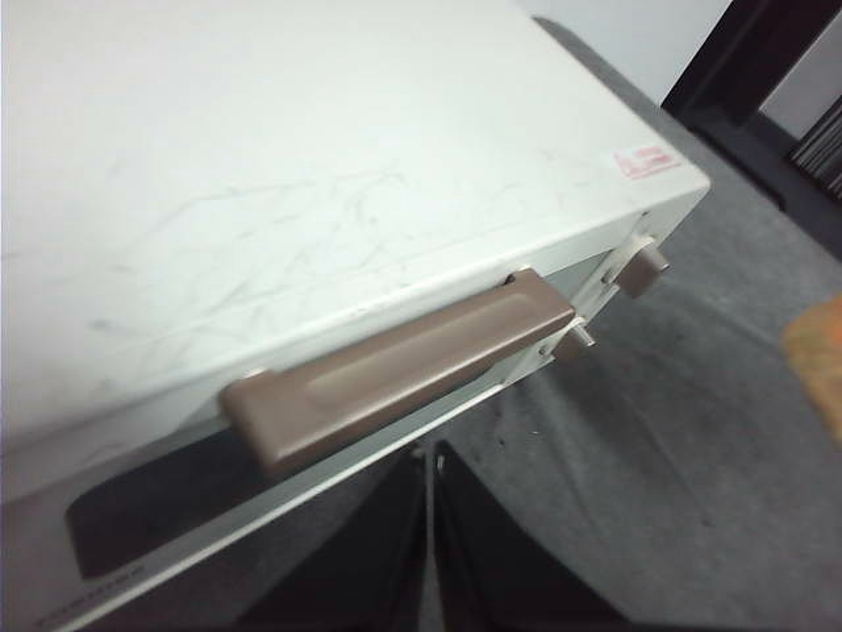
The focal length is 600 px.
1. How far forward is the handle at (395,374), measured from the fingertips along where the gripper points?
5.5 centimetres
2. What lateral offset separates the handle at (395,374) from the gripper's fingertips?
left 1.1 centimetres
